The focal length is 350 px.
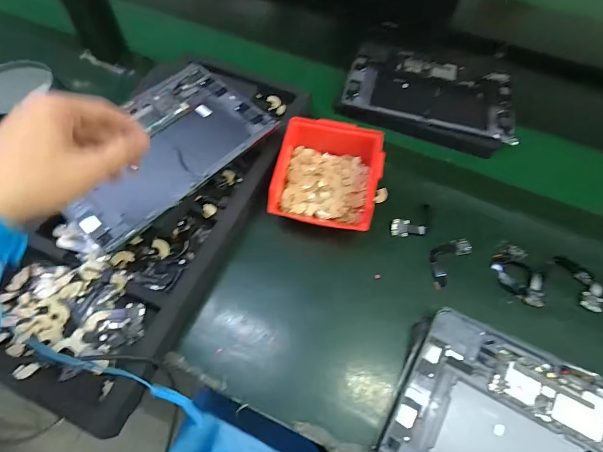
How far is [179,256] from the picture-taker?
0.414m

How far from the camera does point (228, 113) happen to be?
47.0 centimetres

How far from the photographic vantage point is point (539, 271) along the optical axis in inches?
16.56

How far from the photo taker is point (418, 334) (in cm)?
38.9

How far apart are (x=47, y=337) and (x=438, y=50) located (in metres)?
0.792

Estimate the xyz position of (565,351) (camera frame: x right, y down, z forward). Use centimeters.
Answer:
(48.4, 23.0, 64.8)

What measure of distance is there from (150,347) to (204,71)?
0.372 meters

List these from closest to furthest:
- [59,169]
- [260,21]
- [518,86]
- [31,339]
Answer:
[59,169] < [31,339] < [518,86] < [260,21]

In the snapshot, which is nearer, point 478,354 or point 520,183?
point 478,354

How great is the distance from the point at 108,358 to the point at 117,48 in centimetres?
47.1

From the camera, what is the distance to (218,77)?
49.6 centimetres

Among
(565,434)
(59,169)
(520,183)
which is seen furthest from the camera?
(520,183)

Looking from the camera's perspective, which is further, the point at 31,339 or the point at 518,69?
the point at 518,69

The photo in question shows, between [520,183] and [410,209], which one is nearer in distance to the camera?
[410,209]

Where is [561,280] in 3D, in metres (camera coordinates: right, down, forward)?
(0.307, 0.064, 0.416)

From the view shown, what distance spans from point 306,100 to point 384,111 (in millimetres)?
115

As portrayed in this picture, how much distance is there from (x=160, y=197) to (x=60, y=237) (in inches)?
5.07

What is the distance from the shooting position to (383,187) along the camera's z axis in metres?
0.484

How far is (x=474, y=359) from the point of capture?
36.2cm

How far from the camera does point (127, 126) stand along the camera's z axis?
12.41 inches

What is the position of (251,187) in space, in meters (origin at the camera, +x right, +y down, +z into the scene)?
(-0.063, -0.049, 0.440)

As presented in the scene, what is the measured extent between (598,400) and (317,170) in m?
0.377

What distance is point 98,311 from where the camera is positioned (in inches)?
15.10
